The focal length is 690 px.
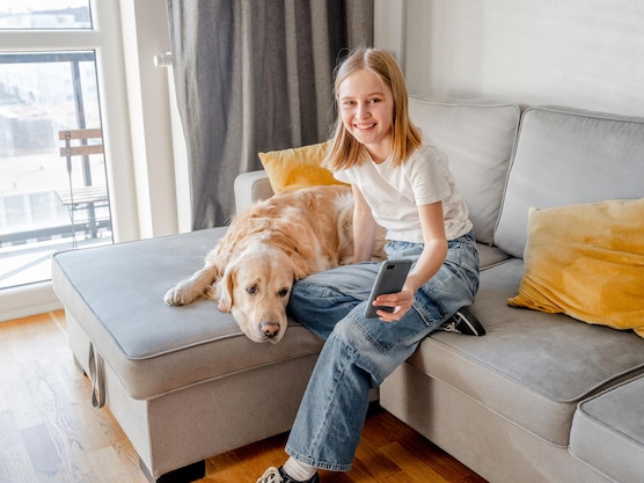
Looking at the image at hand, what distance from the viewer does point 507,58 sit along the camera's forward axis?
2.80 meters

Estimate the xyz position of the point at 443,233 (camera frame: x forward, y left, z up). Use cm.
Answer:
(186, -32, 2)

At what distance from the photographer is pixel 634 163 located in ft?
6.62

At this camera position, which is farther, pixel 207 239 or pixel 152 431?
pixel 207 239

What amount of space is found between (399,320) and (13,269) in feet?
7.09

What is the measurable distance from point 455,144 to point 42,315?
198cm

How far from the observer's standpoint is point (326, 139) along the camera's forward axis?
3325 mm

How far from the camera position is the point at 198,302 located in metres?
2.06

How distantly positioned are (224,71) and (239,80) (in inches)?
3.0

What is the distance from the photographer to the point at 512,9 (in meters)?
2.74

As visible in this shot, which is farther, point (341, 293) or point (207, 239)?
point (207, 239)

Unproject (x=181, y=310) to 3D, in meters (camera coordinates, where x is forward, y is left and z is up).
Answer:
(1.98, 0.40, -0.20)

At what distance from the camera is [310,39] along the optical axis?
322 centimetres

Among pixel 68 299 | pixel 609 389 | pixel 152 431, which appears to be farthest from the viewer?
pixel 68 299

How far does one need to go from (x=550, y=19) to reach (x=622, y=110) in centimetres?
46

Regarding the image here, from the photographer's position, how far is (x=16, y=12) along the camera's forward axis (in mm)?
2929

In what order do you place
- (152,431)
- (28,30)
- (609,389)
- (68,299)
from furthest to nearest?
(28,30), (68,299), (152,431), (609,389)

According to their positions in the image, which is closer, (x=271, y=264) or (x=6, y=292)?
(x=271, y=264)

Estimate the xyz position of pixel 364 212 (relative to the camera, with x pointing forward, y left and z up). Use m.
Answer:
(2.18, -0.13, 0.09)

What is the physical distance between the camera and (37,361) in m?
2.67

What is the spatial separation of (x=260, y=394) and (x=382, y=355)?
42cm

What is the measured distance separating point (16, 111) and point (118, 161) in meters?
0.49

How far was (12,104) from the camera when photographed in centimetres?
304
